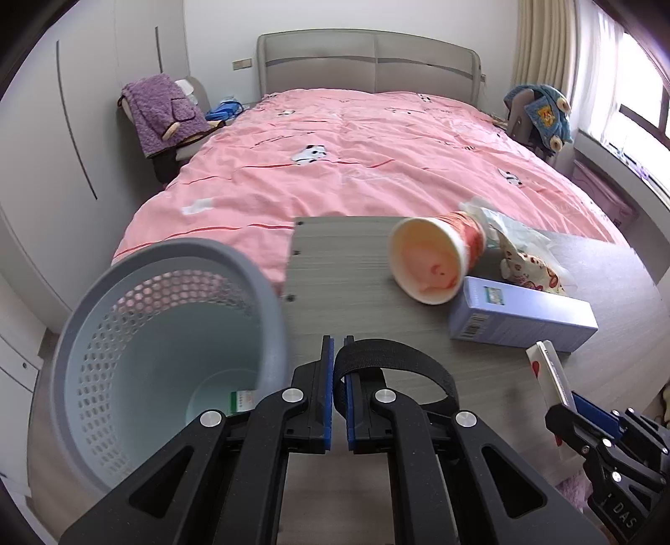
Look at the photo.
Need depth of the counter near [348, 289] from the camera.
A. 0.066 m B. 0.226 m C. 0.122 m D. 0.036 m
B
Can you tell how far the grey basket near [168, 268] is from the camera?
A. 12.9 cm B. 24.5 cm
B
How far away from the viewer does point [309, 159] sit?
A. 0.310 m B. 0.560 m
B
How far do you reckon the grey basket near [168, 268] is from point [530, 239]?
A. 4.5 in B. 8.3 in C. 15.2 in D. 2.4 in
C
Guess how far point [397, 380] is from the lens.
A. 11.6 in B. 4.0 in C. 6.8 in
C
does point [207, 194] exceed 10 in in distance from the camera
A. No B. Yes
B
